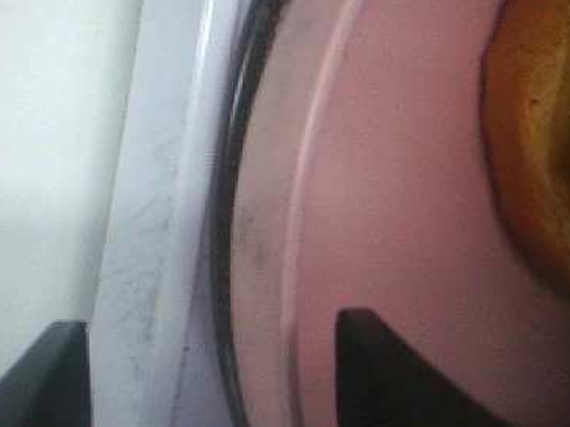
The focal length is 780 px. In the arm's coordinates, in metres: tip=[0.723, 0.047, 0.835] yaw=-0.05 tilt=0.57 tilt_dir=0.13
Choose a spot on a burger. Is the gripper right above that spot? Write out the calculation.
Burger: at (558, 114)
Spot straight below the gripper: (1, 209)
Error right in the picture ≈ 0.105 m
Error up in the picture ≈ 0.026 m
Picture right, in the arm's axes = (cos(yaw), sin(yaw)) = (cos(-0.05), sin(-0.05)) = (0.999, -0.050)
Picture up, in the arm's axes = (-sin(yaw), cos(yaw)) = (0.050, 0.999)
Move = error right × picture right + error up × picture up = 0.105 × (0.999, -0.050) + 0.026 × (0.050, 0.999) = (0.106, 0.021) m
Target = tip + move = (0.723, 0.047) + (0.106, 0.021) = (0.829, 0.068) m
Length of the move = √(0.106² + 0.021²) = 0.108 m
Lined up (within 0.02 m)? 0.108 ≥ 0.02, so no
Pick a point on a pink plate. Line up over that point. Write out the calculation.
Pink plate: at (393, 130)
Spot straight below the gripper: (1, 209)
Error right in the picture ≈ 0.078 m
Error up in the picture ≈ 0.021 m
Picture right, in the arm's axes = (cos(yaw), sin(yaw)) = (cos(-0.05), sin(-0.05)) = (0.999, -0.050)
Picture up, in the arm's axes = (-sin(yaw), cos(yaw)) = (0.050, 0.999)
Move = error right × picture right + error up × picture up = 0.078 × (0.999, -0.050) + 0.021 × (0.050, 0.999) = (0.079, 0.017) m
Target = tip + move = (0.723, 0.047) + (0.079, 0.017) = (0.802, 0.064) m
Length of the move = √(0.079² + 0.017²) = 0.081 m
Lined up before the move (within 0.02 m)? 0.081 ≥ 0.02, so no
